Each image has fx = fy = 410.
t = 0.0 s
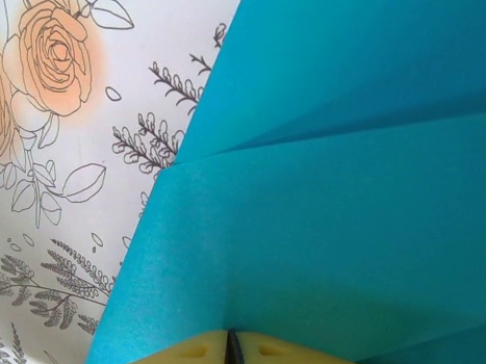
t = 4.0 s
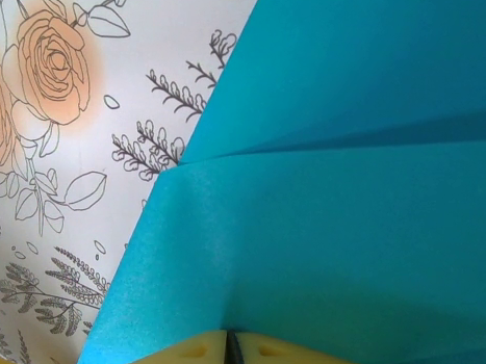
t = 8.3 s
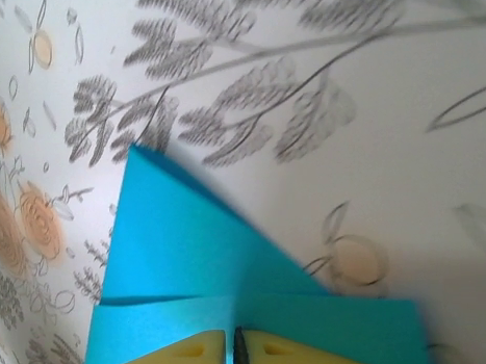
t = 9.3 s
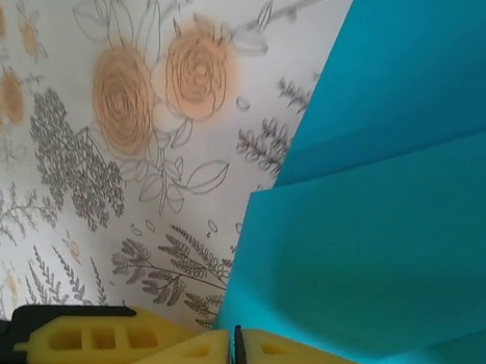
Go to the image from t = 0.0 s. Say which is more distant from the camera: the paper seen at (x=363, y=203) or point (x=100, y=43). Looks like point (x=100, y=43).
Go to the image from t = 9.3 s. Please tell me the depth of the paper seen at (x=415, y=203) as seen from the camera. That's 84 millimetres.
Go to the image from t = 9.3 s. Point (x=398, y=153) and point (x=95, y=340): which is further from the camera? Point (x=95, y=340), it's more distant.
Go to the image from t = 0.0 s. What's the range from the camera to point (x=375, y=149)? Approximately 63 millimetres.
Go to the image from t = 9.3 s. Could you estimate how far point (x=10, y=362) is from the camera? 109 millimetres or so.
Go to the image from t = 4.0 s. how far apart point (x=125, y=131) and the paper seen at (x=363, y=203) They're about 53 millimetres apart.
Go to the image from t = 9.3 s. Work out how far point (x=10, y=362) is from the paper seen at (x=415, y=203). Straight line: 112 millimetres.
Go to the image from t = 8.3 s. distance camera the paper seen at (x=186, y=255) 92 millimetres, roughly.
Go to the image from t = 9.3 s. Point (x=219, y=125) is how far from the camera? The depth is 118 millimetres.
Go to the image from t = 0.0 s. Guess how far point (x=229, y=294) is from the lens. 85 millimetres from the camera.
